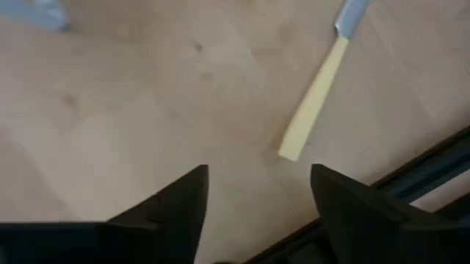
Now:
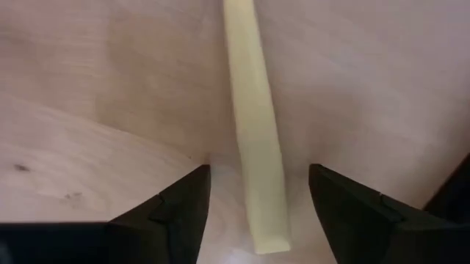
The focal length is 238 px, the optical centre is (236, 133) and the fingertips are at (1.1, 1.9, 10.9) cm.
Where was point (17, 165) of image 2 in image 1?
[198, 44]
